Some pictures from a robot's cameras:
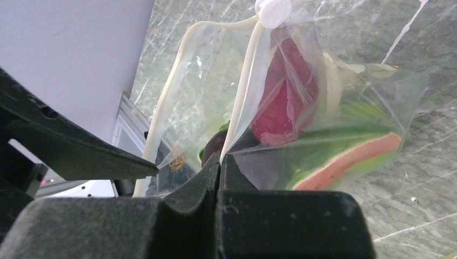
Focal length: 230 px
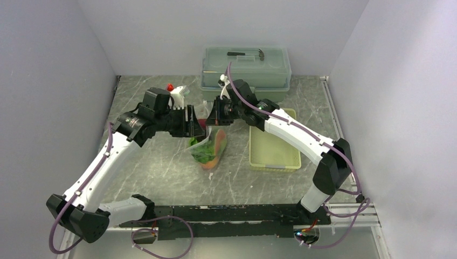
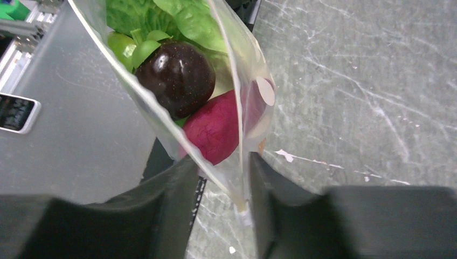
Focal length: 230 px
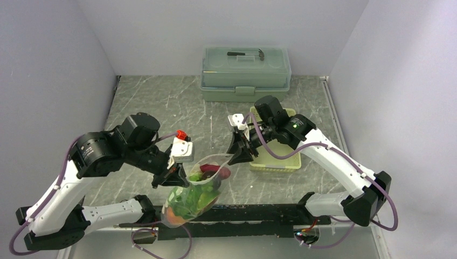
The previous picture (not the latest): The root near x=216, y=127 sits 17.6 centimetres from the camera.
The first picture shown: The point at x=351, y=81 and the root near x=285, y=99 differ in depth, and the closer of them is the root near x=285, y=99.
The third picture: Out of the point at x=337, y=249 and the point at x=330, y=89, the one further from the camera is the point at x=330, y=89.
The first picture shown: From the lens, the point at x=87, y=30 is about 51.5 centimetres away.
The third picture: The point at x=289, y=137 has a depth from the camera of 41.4 centimetres.
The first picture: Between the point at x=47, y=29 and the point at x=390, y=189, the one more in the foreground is the point at x=390, y=189.
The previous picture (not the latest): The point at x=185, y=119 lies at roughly 18.4 centimetres from the camera.
